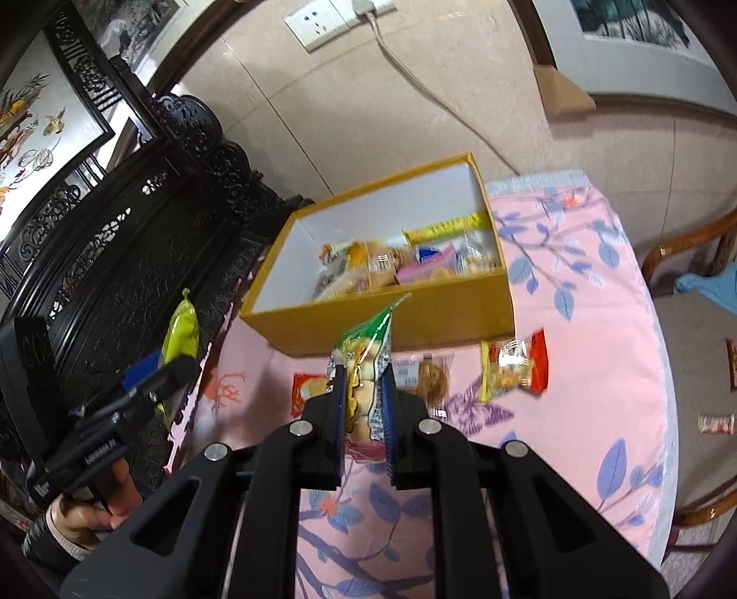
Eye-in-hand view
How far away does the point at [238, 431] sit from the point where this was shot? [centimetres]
About 37.9 cm.

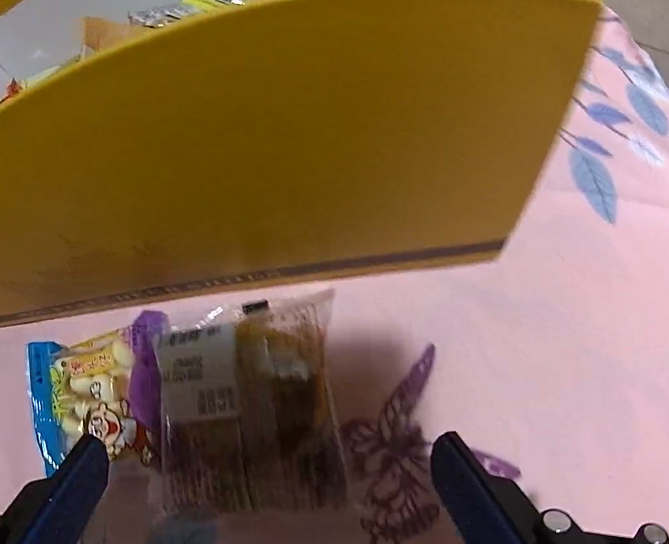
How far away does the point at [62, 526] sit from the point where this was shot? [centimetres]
About 6.3 cm.

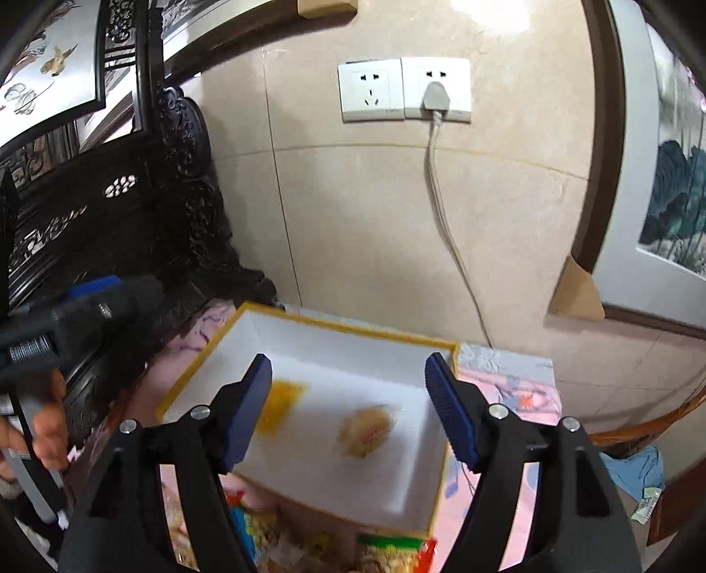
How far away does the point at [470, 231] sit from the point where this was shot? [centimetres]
About 35.0 cm.

